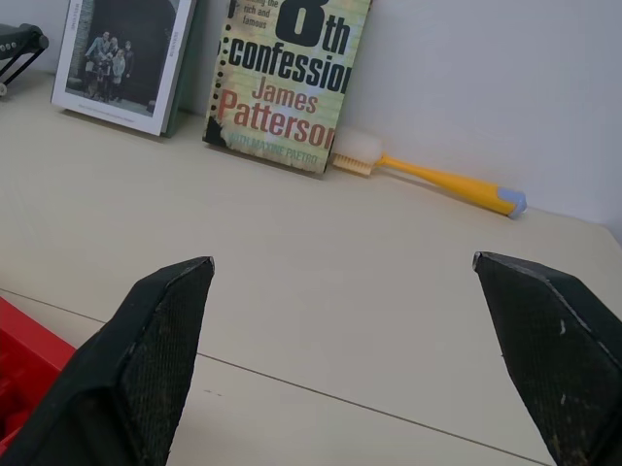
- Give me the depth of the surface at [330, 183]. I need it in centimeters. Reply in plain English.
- 52.6 cm or so.
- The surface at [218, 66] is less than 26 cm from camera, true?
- No.
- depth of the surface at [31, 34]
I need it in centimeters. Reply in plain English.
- I'd estimate 56.5 cm.
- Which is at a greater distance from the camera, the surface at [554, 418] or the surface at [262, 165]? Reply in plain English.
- The surface at [262, 165] is more distant.
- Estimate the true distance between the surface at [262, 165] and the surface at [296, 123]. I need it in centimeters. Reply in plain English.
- I'd say 7.3 cm.
